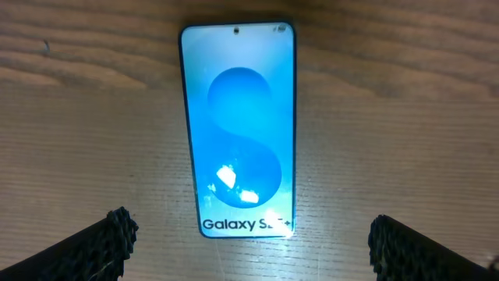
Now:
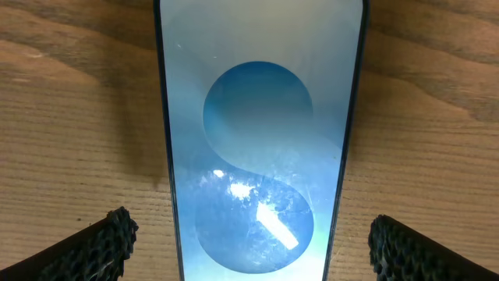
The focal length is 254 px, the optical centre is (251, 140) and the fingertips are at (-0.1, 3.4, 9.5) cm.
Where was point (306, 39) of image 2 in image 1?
[263, 53]
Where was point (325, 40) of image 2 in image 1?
[273, 53]
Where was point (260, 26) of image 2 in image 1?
[237, 47]
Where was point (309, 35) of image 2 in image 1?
[264, 50]
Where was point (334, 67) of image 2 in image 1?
[280, 68]
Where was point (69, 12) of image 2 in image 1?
[131, 47]
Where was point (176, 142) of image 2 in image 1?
[192, 118]
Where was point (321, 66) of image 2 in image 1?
[273, 67]
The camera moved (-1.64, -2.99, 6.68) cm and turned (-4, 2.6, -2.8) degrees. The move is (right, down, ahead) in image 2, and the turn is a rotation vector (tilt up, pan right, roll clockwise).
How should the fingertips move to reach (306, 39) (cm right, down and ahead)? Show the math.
In image 1: (263, 53)
Lens distortion: small
With the camera's turn undone = (263, 53) rotated by (4, -2.6, 2.8) degrees = (256, 33)
Parallax in x = 256 − 306 = -50 px
Pixels from centre = 256 − 251 = 5 px
Depth = (focal length × move right − pixels from centre × move ahead) / parallax = (254 × (-1.64) − 5 × 6.68) / (-50) = (-416.56 − 33.4) / (-50) = -449.96 / (-50) = 9.0 cm
Right of the camera = (x − centre x) × depth / focal length = (306 − 251) × 9.0 / 254 = 1.9 cm
Down from the camera = (y − centre y) × depth / focal length = (39 − 140) × 9.0 / 254 = -3.6 cm
Offset = (right, down, depth) − fingertips = (1.9, -3.6, 9.0) − (-0.1, 3.4, 9.5) = (2.0, -7.0, -0.5) cm
Would closing now pinch that exact spot? no
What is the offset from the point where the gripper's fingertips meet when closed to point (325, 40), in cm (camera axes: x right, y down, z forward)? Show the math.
In image 1: (273, 53)
Lens distortion: small
With the camera's turn undone = (273, 53) rotated by (4, -2.6, 2.8) degrees = (267, 34)
Parallax in x = 267 − 325 = -58 px
Pixels from centre = 267 − 251 = 16 px
Depth = (focal length × move right − pixels from centre × move ahead) / parallax = (254 × (-1.64) − 16 × 6.68) / (-58) = (-416.56 − 106.88) / (-58) = -523.44 / (-58) = 9.0 cm
Right of the camera = (x − centre x) × depth / focal length = (325 − 251) × 9.0 / 254 = 2.6 cm
Down from the camera = (y − centre y) × depth / focal length = (40 − 140) × 9.0 / 254 = -3.5 cm
Offset = (right, down, depth) − fingertips = (2.6, -3.5, 9.0) − (-0.1, 3.4, 9.5) = (2.7, -6.9, -0.5) cm
Would closing now pinch that exact spot? no
